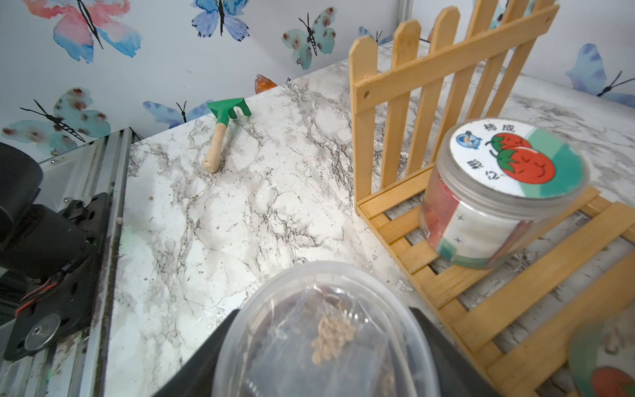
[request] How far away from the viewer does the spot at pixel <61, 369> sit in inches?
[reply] 8.1
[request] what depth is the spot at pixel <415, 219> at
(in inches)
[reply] 9.0
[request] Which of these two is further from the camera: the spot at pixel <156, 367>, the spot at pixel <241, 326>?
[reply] spot at pixel <156, 367>
